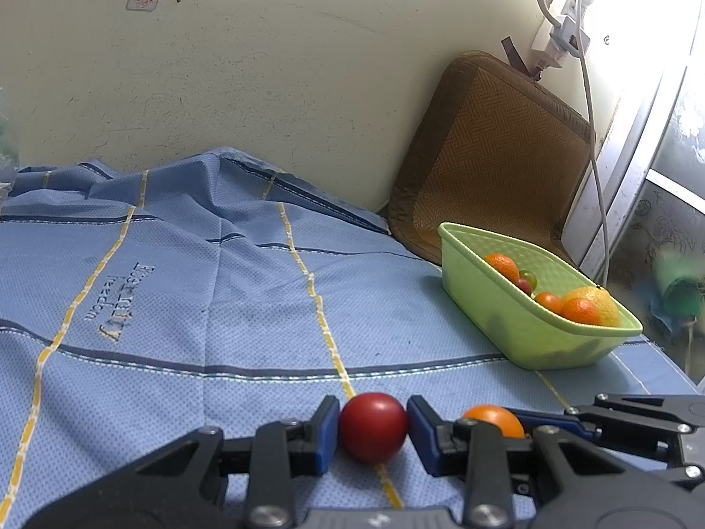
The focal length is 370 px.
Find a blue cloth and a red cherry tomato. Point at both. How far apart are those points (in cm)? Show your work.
Blue cloth: at (195, 325), depth ≈ 18.5 cm
Red cherry tomato: at (373, 422), depth ≈ 14.3 cm
Difference across the image ≈ 10.4 cm
Depth difference = 18.5 − 14.3 = 4.2 cm
Total distance = √(difference across the image² + depth difference²) = √(10.4² + 4.2²) = 11.2 cm
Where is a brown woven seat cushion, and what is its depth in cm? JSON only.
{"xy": [498, 154], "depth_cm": 46.3}
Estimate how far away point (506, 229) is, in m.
0.555
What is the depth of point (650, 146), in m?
0.508
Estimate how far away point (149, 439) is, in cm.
12.1
